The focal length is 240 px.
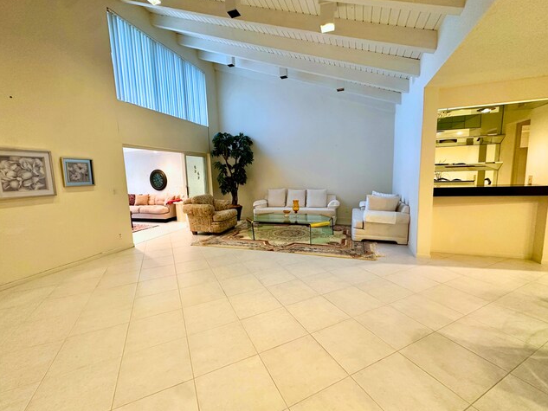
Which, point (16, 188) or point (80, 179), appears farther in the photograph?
point (80, 179)

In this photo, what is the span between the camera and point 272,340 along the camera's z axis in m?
1.95

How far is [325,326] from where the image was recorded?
2094 millimetres

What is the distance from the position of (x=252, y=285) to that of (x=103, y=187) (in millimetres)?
3288

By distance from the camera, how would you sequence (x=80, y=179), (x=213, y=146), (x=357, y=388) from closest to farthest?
1. (x=357, y=388)
2. (x=80, y=179)
3. (x=213, y=146)

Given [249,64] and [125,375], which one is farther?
[249,64]

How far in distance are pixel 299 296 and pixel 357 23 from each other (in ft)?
10.9

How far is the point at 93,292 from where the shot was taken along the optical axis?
286 cm

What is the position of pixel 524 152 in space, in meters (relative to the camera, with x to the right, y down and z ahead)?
(3.90, -0.83, 3.67)

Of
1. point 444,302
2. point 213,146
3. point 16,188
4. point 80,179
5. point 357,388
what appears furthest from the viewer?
point 213,146

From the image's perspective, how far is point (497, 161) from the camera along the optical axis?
13.2 feet

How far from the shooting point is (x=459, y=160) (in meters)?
4.23

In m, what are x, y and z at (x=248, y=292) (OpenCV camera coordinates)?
(-0.29, 1.01, 2.73)

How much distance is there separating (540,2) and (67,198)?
5.55 metres

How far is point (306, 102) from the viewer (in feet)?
21.7

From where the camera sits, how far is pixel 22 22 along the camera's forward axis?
3.04m

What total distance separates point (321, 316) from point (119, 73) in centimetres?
536

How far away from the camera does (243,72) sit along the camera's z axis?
23.0 ft

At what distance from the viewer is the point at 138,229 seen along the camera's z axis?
6238 millimetres

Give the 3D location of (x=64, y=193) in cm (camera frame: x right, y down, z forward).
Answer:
(-318, -19, 358)

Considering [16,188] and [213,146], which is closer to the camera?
[16,188]

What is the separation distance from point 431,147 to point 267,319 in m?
3.30

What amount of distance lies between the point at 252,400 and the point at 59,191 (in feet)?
13.0
